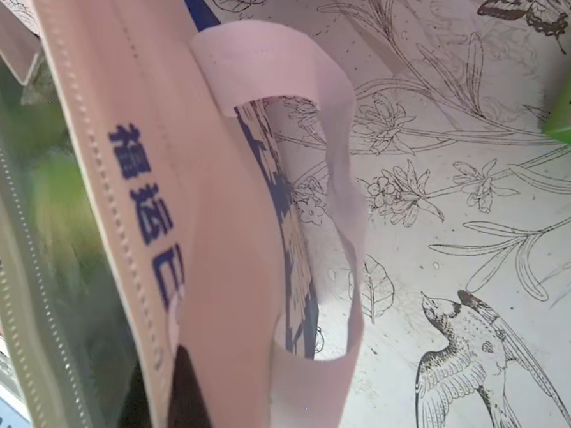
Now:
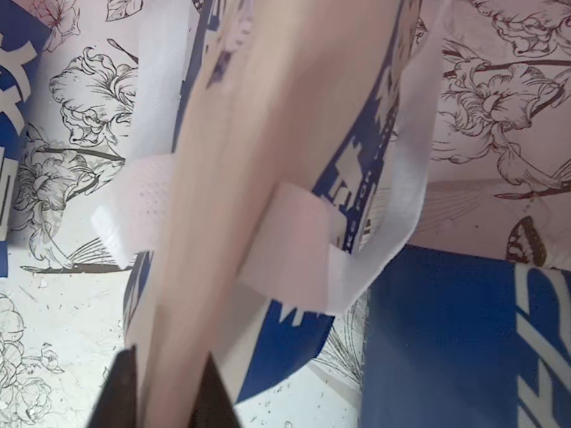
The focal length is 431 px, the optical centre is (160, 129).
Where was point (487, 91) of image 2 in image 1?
out of view
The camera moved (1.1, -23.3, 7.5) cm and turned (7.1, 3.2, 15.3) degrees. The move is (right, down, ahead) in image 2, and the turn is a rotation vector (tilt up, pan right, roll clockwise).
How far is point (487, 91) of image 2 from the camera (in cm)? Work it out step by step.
In image 1: out of view, so can't triangulate
Depth ≈ 31.5 cm
